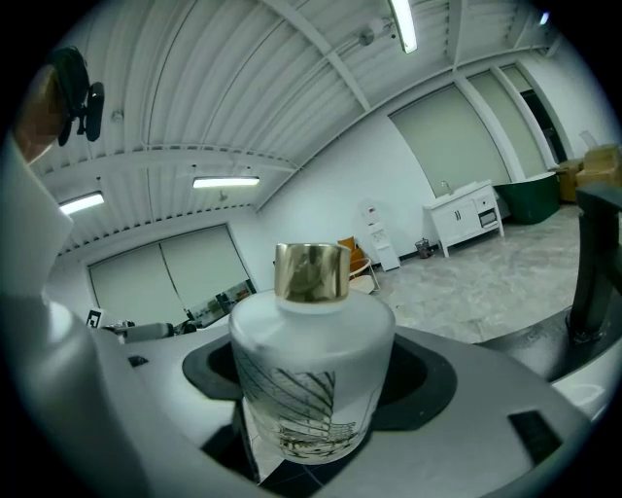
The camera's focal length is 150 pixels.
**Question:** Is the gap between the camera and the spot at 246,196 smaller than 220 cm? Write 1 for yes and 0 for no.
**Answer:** 0

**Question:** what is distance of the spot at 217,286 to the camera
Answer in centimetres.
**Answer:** Approx. 320.3 cm

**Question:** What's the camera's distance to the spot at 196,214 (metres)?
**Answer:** Approx. 3.063 m

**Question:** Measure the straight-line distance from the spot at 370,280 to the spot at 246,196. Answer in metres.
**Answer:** Approx. 3.718 m

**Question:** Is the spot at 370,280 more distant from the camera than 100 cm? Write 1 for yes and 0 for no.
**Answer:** 1

